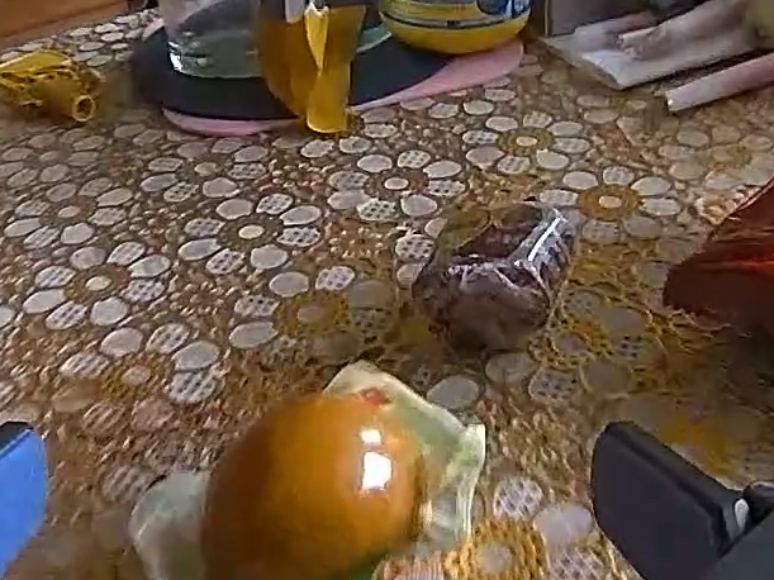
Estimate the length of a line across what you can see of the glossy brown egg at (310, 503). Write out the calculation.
Actual span: about 3.8 cm
Opposite edges: (205, 503), (421, 503)
Span in pixels = 421 - 205 = 216 px
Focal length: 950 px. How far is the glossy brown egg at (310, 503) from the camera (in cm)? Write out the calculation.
Distance = focal length * actual span / span in pixels = 950 * 3.8 / 216 = 16.7 cm
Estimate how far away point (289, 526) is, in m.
0.152
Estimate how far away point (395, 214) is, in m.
0.274
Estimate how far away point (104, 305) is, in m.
0.252
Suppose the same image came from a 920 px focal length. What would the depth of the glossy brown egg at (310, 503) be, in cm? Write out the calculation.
Distance = focal length * actual span / span in pixels = 920 * 3.8 / 216 = 16.2 cm
